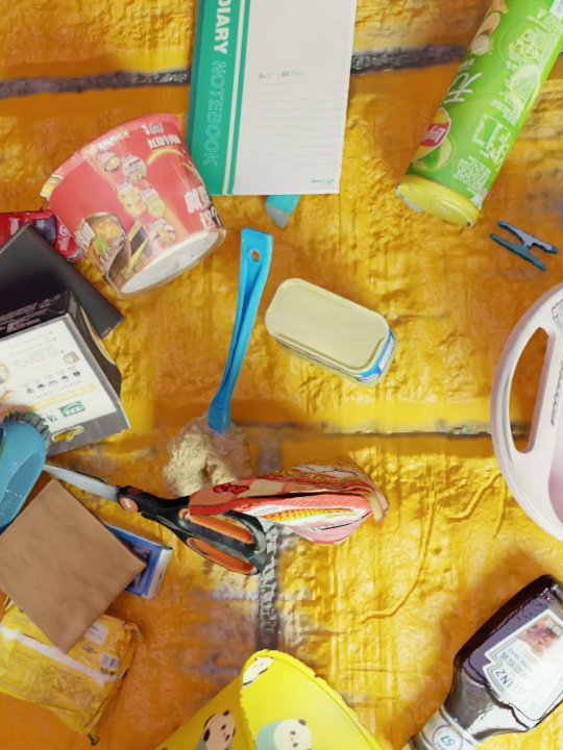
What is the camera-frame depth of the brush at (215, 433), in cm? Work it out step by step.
Edges: (257, 229), (201, 489)
Real size parallel to the image plane ≈ 21.6 cm
Size in the image = √((257 − 201)² + (489 − 229)²) = 266 px
Focal length ≈ 960 px
Depth = focal length × real size ÷ size in the image = 960 × 21.6 ÷ 266 = 78.0 cm
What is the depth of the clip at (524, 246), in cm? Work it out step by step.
Edges: (490, 233), (546, 268)
Real size parallel to the image plane ≈ 5.4 cm
Size in the image = √((546 − 490)² + (268 − 233)²) = 66 px
Depth = focal length × real size ÷ size in the image = 960 × 5.4 ÷ 66 = 78.5 cm
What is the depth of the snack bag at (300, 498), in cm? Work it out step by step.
Edges: (188, 503), (387, 503)
Real size parallel to the image plane ≈ 14.7 cm
Size in the image = 387 − 188 = 199 px
Depth = focal length × real size ÷ size in the image = 960 × 14.7 ÷ 199 = 70.9 cm
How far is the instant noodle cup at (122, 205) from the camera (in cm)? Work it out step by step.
Edges: (99, 135), (184, 272)
Real size parallel to the image plane ≈ 13.7 cm
Size in the image = √((184 − 99)² + (272 − 135)²) = 161 px
Depth = focal length × real size ÷ size in the image = 960 × 13.7 ÷ 161 = 81.7 cm
